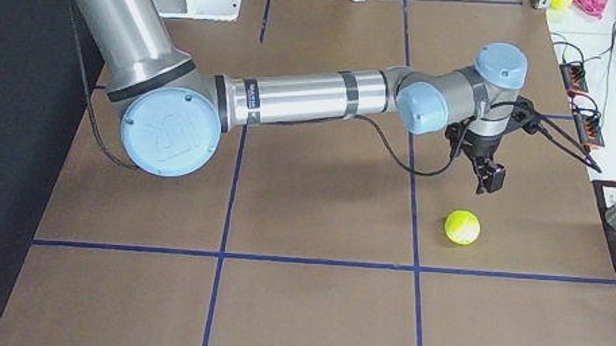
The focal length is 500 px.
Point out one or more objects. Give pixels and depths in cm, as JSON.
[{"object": "black orange connector strip", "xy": [588, 124], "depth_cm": 128.7}]
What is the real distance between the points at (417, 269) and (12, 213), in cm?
89.9
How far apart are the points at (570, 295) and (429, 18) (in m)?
0.796
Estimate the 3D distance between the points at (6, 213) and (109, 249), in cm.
27.1
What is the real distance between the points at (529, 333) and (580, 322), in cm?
10.4
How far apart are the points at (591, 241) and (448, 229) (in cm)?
30.2
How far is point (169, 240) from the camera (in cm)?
104.0
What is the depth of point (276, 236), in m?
1.048
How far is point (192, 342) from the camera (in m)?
0.931
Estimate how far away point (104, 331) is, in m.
0.939
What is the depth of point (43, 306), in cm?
96.8
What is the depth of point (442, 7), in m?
1.449
